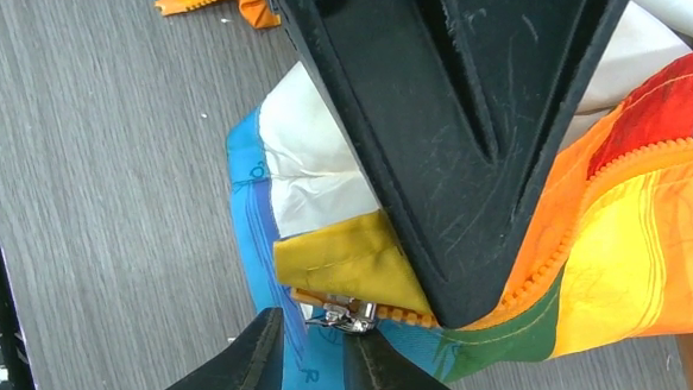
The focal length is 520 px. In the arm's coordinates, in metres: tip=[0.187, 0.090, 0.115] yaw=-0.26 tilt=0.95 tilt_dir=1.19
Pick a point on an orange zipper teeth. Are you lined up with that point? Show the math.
Orange zipper teeth: pixel (170, 4)
Where the gripper would land, going straight down: (279, 309)
Error right in the image ≈ -0.054 m
Error up in the image ≈ 0.148 m
Image right, in the arm's axes = (cos(yaw), sin(yaw)) = (cos(-0.26), sin(-0.26)) = (0.966, -0.257)
Image up, in the arm's axes = (-sin(yaw), cos(yaw)) = (0.257, 0.966)
Move = error right * image right + error up * image up = -0.054 * (0.966, -0.257) + 0.148 * (0.257, 0.966) = (-0.014, 0.157) m
New position = tip + move = (0.187, 0.090) + (-0.014, 0.157) = (0.173, 0.247) m
Distance to move = sqrt((-0.014)^2 + 0.157^2) = 0.158 m
Lined up (within 0.02 m)? 0.158 >= 0.02, so no
